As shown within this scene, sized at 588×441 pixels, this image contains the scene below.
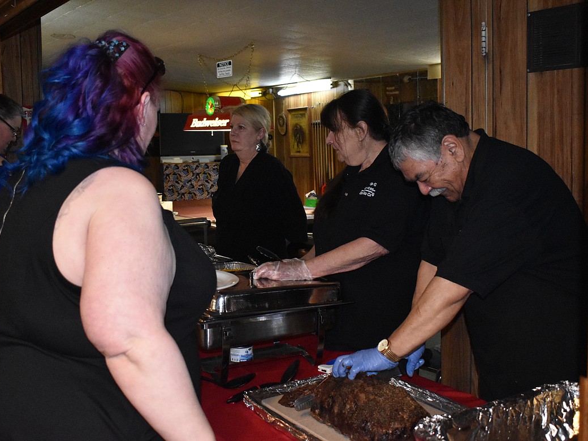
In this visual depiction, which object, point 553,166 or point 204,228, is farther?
point 204,228

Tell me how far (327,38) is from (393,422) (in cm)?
480

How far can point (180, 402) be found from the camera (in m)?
0.85

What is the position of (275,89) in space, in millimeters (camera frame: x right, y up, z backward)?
(-309, 2204, -9325)

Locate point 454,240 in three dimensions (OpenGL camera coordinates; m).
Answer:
(0.40, -0.05, -1.39)

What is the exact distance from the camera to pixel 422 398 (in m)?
1.37

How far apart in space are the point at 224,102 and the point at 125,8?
1.48 meters

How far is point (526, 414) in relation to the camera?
1.05 metres

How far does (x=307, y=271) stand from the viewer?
1.98 m

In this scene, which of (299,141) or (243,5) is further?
(299,141)

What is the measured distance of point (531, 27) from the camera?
5.73 ft

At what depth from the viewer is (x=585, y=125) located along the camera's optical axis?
1.70 m

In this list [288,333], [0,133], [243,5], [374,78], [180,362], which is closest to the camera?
[180,362]

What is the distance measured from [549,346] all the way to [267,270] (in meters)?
0.91

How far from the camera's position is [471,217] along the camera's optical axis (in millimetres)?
1381

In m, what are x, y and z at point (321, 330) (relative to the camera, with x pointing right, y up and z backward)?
(0.08, -0.33, -1.68)

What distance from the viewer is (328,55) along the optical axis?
642 cm

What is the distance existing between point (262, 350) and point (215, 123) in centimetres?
455

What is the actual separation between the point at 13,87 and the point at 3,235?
261cm

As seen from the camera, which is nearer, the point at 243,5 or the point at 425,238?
the point at 425,238

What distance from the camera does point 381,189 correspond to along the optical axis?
195cm

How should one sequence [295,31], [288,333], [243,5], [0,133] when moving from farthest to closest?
[295,31] > [243,5] > [0,133] > [288,333]

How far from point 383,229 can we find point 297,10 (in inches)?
118
